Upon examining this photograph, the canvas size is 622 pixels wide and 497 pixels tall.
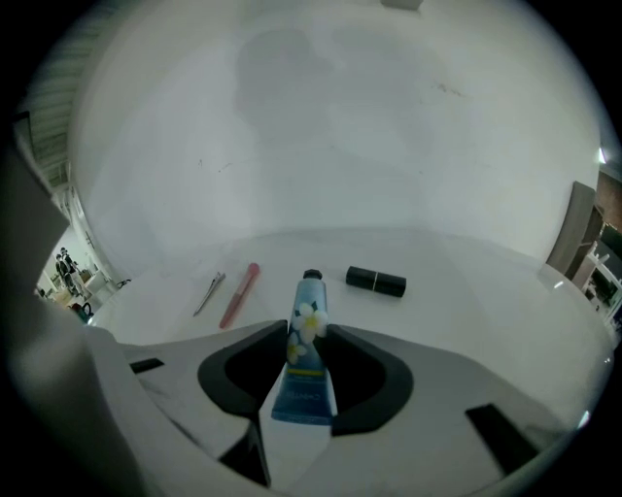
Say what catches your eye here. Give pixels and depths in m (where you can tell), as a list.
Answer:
- pink stick [239,294]: 0.187 m
- table [476,311]
- blue tube [304,360]: 0.086 m

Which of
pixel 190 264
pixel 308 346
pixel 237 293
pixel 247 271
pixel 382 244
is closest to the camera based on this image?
pixel 308 346

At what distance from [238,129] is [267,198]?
16.6cm

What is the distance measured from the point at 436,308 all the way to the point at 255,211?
0.375m

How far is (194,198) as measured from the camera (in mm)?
333

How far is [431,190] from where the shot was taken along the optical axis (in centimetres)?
23.9

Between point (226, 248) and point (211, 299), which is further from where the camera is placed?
point (226, 248)

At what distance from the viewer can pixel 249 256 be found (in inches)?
10.79

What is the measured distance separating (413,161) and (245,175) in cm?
34.9

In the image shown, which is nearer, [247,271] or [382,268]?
[382,268]

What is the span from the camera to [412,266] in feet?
0.639

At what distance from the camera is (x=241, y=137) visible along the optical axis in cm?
24.9

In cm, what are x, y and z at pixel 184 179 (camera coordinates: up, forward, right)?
(19.0, 30.7, -34.2)

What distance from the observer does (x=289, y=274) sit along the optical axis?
0.219m

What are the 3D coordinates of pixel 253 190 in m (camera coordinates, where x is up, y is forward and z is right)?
(0.130, 0.306, -0.126)

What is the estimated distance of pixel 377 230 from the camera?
292mm

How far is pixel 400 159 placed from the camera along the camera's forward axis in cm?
22.7

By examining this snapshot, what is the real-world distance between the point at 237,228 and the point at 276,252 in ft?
0.532
